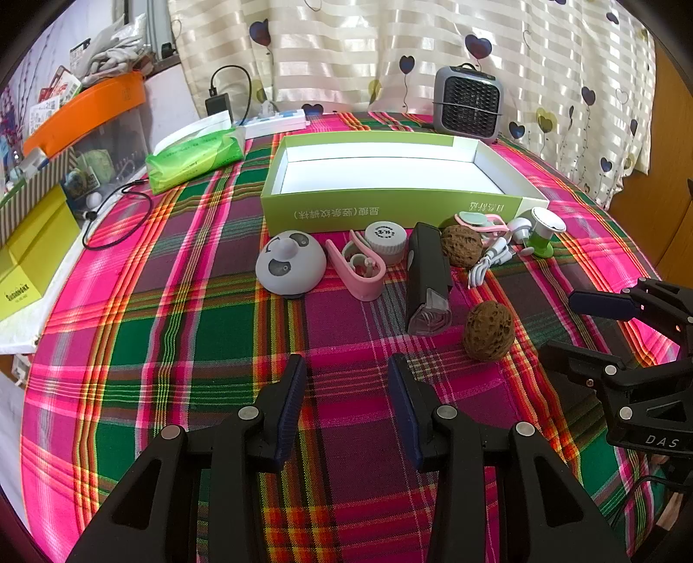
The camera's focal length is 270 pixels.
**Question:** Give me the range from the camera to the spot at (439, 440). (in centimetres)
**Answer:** 6.9 centimetres

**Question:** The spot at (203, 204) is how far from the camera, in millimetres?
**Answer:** 236 millimetres

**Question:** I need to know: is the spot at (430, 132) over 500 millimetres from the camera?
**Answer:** No

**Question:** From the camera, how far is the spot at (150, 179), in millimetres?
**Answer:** 248 millimetres

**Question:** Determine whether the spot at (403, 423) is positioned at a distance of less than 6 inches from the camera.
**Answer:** Yes

